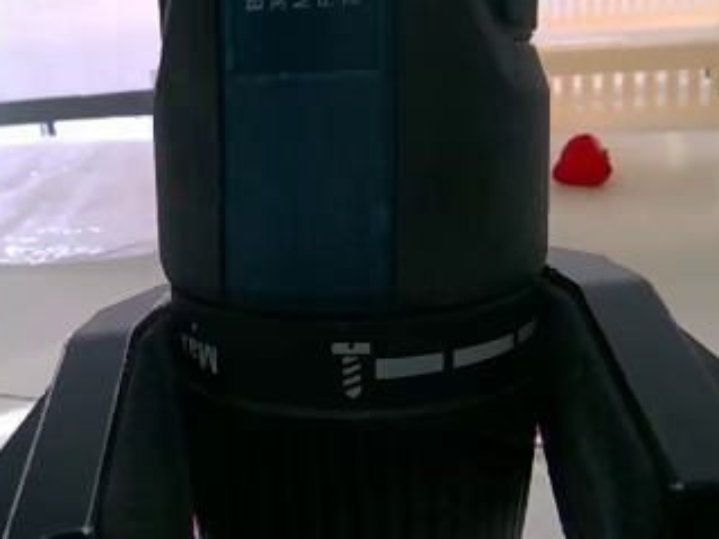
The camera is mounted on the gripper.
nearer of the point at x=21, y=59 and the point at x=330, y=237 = point at x=330, y=237
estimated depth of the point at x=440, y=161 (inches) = 3
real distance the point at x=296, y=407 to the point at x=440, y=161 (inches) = 1
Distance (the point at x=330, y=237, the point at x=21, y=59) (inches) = 35
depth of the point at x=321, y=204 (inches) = 3
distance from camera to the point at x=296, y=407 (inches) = 3
